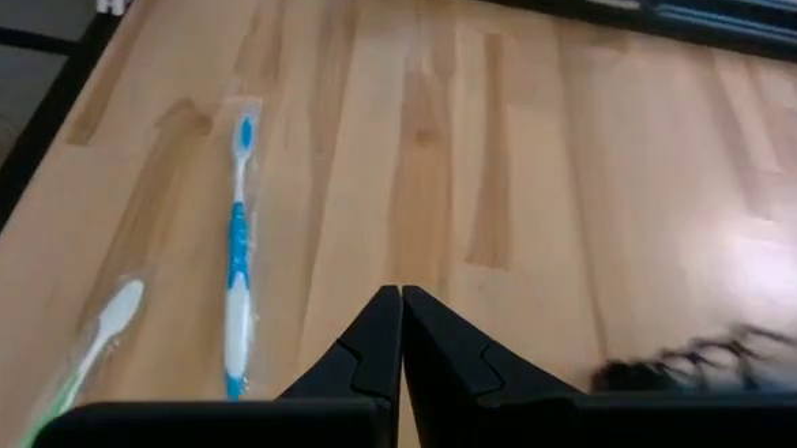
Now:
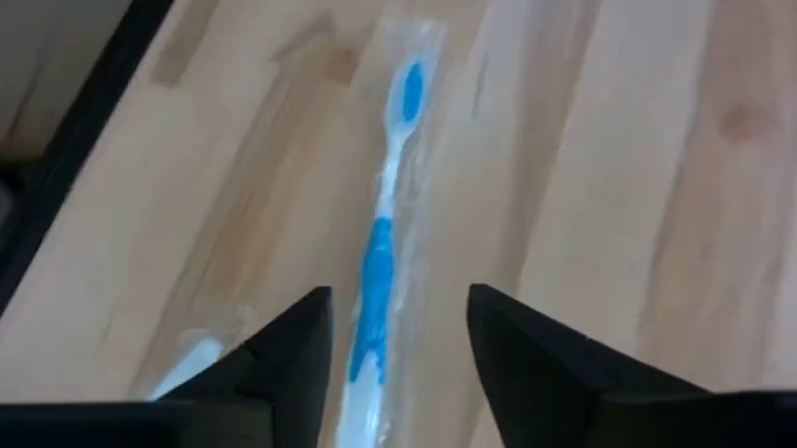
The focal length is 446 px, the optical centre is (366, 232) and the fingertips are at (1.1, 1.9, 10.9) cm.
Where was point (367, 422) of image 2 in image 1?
[243, 309]
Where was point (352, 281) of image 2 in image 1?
[223, 236]
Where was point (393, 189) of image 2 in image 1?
[242, 185]
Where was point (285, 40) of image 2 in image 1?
[162, 114]
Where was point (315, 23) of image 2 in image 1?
[180, 104]
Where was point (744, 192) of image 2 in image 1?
[430, 171]
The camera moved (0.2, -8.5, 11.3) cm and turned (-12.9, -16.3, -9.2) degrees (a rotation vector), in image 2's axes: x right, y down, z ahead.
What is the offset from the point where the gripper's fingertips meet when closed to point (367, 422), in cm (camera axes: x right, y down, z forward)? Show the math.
Same point in image 1: (243, 309)
Lens distortion: small
With the camera's turn undone = (243, 309) rotated by (12.9, 16.3, 9.2) degrees = (371, 197)
Shift in y = 197 - 422 = -225 px
Pixels from centre = 197 - 232 = -35 px
Depth = (focal length × move down - pixels from centre × move ahead) / shift = (446 × (-8.5) - (-35) × 11.3) / (-225) = (-3791 - (-395.5)) / (-225) = -3395.5 / (-225) = 15.1 cm
Right of the camera = (x - centre x) × depth / focal length = (367 - 366) × 15.1 / 446 = 0.0 cm
Down from the camera = (y - centre y) × depth / focal length = (422 - 232) × 15.1 / 446 = 6.4 cm
Offset = (right, down, depth) - fingertips = (0.0, 6.4, 15.1) - (1.1, 1.9, 10.9) = (-1.1, 4.5, 4.2) cm
Would the fingertips close on that exact spot? no
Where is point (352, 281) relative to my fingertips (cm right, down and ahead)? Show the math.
Same point in image 1: (223, 236)
Lens distortion: small
With the camera's turn undone = (223, 236) rotated by (12.9, 16.3, 9.2) degrees = (362, 123)
Shift in y = 123 - 281 = -158 px
Pixels from centre = 123 - 232 = -109 px
Depth = (focal length × move down - pixels from centre × move ahead) / shift = (446 × (-8.5) - (-109) × 11.3) / (-158) = (-3791 - (-1231.7)) / (-158) = -2559.3 / (-158) = 16.2 cm
Right of the camera = (x - centre x) × depth / focal length = (352 - 366) × 16.2 / 446 = -0.5 cm
Down from the camera = (y - centre y) × depth / focal length = (281 - 232) × 16.2 / 446 = 1.8 cm
Offset = (right, down, depth) - fingertips = (-0.5, 1.8, 16.2) - (1.1, 1.9, 10.9) = (-1.6, -0.1, 5.3) cm
Would the fingertips close on that exact spot? no
